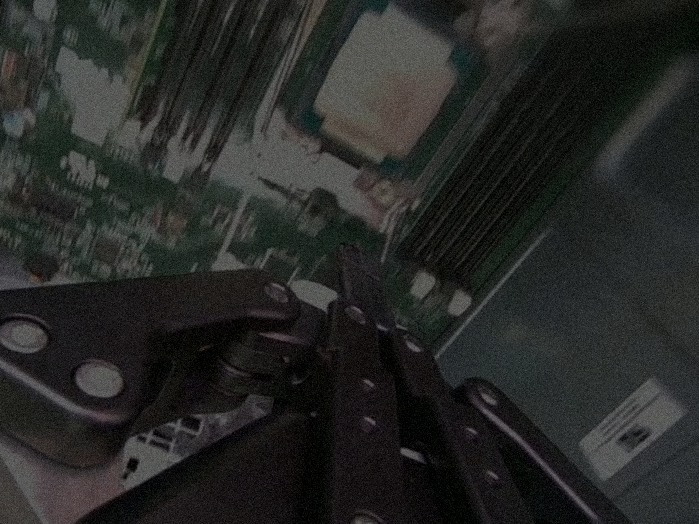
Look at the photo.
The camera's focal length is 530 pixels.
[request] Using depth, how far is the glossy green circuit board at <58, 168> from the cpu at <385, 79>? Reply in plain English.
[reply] From the glossy green circuit board at <58, 168> to the cpu at <385, 79> it is 13.8 centimeters.
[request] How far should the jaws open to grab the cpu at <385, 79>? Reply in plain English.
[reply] For the cpu at <385, 79>, the width is 4.3 centimeters.
